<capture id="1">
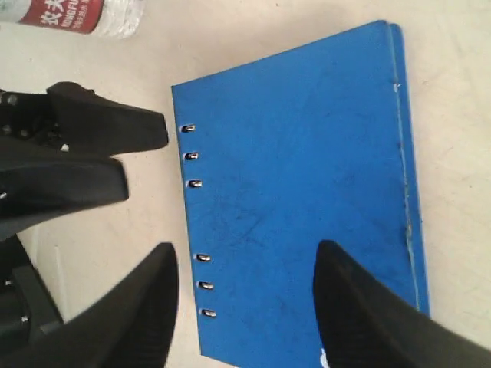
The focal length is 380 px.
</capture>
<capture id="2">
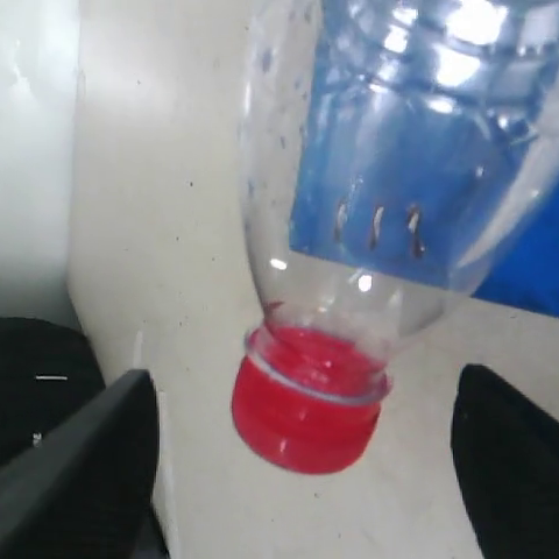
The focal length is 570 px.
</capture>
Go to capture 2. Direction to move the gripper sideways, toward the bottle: right.
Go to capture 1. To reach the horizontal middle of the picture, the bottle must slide right.
